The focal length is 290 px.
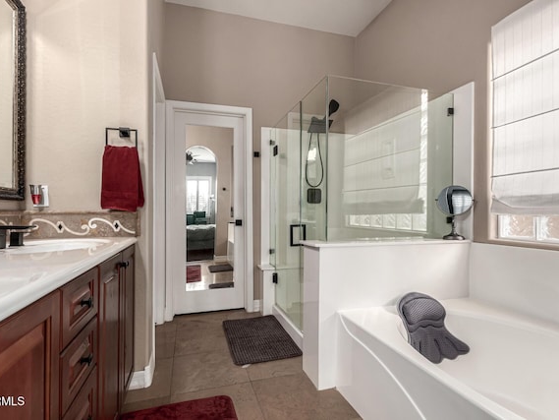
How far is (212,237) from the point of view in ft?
9.87

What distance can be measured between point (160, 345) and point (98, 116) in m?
1.75

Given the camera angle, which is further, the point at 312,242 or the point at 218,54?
the point at 218,54

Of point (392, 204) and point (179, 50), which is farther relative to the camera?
point (179, 50)

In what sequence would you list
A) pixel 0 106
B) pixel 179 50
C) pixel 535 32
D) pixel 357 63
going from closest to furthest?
pixel 0 106 → pixel 535 32 → pixel 179 50 → pixel 357 63

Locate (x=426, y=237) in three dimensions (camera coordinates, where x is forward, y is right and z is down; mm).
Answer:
(2191, 1090, 204)

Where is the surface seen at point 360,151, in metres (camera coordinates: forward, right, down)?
(2.11, 0.58, -0.42)

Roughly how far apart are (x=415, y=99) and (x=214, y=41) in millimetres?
2033

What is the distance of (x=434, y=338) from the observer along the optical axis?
5.28ft

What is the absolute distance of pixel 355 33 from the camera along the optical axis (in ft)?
11.1

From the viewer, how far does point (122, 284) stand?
1.38 m

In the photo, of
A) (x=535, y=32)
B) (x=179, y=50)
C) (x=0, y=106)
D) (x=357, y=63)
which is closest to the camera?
(x=0, y=106)

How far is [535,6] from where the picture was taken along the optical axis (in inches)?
64.1

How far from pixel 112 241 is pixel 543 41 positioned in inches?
99.9

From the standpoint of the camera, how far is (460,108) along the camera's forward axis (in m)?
2.10

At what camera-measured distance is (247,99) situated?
3032 millimetres

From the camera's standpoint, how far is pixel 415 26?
8.36ft

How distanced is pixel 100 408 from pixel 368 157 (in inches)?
79.4

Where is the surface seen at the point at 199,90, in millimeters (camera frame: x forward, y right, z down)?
(2894, -808, -1201)

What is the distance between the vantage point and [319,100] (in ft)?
7.02

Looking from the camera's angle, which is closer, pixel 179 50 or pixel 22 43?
pixel 22 43

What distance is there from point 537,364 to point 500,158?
1138 mm

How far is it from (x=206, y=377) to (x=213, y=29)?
3121 mm
